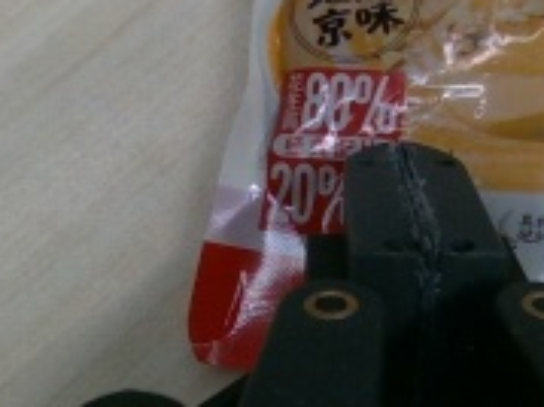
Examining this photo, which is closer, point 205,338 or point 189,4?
point 205,338

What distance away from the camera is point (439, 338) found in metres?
0.073

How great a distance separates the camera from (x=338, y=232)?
10.0cm

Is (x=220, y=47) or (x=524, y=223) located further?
(x=220, y=47)

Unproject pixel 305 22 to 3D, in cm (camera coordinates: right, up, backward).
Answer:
(0.6, 3.4, -12.1)

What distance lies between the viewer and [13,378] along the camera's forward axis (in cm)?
12.2

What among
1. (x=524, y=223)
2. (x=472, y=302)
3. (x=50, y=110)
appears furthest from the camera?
(x=50, y=110)

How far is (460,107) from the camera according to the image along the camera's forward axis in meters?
0.113

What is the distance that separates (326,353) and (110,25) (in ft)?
0.309

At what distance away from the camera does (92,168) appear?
128 millimetres

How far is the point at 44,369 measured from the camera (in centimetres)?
12.2

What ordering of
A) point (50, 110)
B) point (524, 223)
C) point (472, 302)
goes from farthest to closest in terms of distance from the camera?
point (50, 110) > point (524, 223) > point (472, 302)

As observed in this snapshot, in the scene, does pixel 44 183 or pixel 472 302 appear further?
pixel 44 183

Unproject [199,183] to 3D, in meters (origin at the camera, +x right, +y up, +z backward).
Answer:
(-0.013, 0.004, -0.127)

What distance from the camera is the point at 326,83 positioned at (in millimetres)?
118

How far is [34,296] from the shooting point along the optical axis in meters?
0.124

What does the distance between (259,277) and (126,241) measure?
30mm

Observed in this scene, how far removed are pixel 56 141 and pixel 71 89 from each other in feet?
0.035

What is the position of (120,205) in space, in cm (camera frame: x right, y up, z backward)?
(-2.8, 0.0, -12.7)

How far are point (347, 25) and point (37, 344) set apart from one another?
7.9cm

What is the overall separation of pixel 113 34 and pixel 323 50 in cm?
4.3

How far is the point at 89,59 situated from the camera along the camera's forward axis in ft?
0.433
